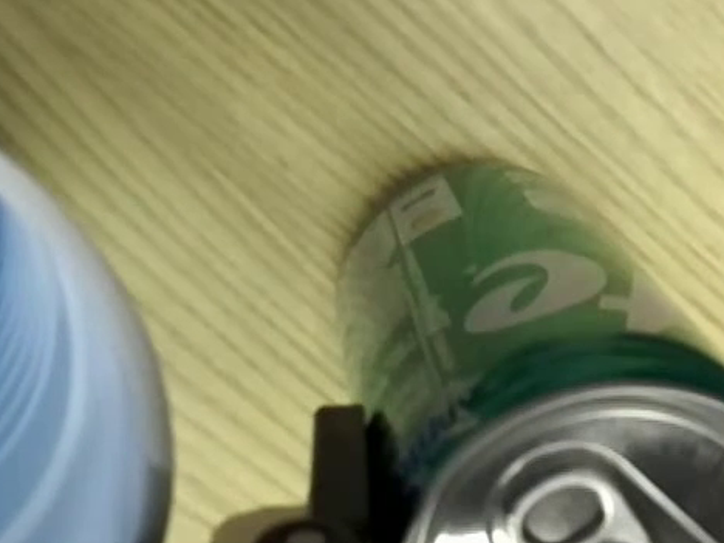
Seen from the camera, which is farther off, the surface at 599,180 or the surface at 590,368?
The surface at 599,180.
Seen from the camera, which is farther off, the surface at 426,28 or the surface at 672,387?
The surface at 426,28.
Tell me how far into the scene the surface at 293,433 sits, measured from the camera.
Its depth is about 24.5 centimeters.
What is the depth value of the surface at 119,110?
21.7 centimeters, roughly.
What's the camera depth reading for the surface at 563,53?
22.4 centimeters or so.
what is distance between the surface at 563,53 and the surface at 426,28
Around 2.8 centimeters.
